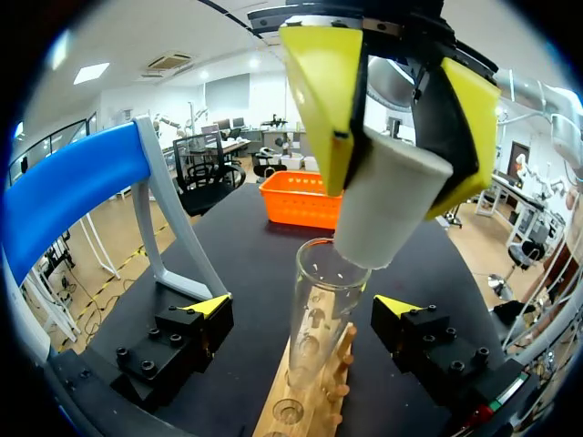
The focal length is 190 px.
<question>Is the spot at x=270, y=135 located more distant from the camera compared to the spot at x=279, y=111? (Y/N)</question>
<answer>N.</answer>
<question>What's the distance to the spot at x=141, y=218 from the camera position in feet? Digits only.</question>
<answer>0.7</answer>
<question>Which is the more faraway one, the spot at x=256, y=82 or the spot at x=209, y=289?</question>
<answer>spot at x=256, y=82</answer>
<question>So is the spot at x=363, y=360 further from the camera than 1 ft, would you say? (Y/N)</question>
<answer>N.</answer>
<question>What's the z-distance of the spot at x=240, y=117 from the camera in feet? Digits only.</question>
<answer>15.5</answer>
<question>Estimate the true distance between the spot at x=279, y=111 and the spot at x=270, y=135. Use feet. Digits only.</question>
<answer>5.4</answer>
